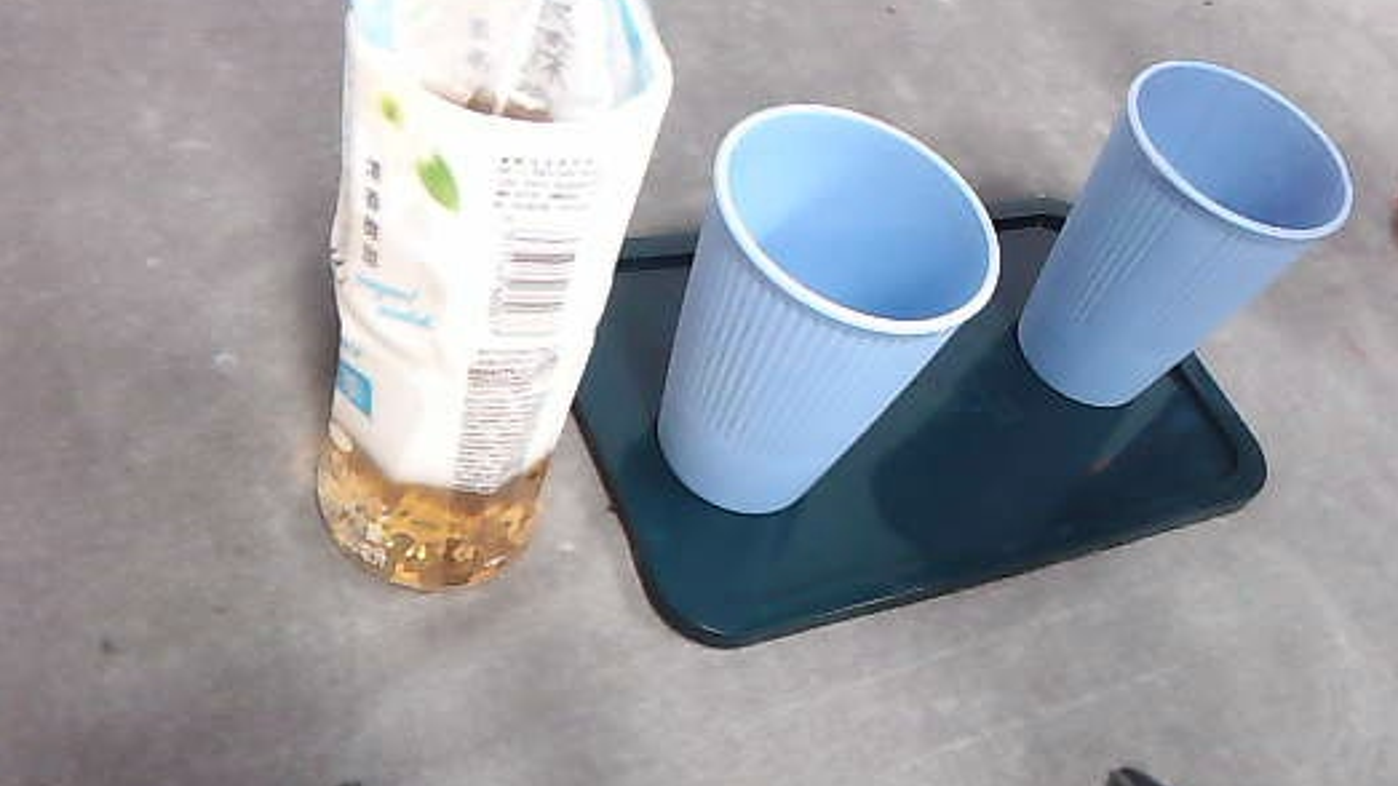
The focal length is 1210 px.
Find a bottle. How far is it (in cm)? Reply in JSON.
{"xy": [506, 70], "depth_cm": 22.4}
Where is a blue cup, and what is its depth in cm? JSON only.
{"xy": [1166, 217], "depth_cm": 39.5}
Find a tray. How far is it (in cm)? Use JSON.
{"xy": [987, 477], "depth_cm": 43.7}
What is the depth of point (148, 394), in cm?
35.8
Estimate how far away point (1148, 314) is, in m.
0.426
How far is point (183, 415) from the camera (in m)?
0.358
